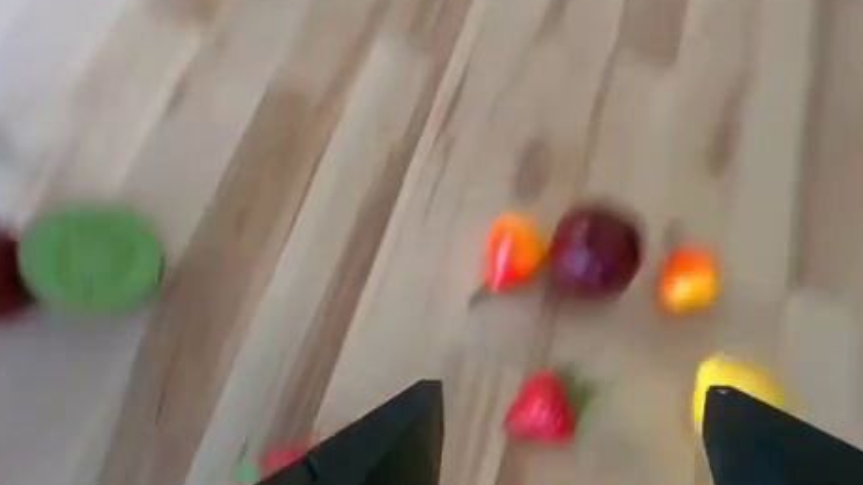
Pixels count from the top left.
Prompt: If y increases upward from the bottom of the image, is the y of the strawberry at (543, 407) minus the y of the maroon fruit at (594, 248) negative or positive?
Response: negative

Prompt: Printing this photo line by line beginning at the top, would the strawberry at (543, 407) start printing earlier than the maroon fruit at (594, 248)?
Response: no

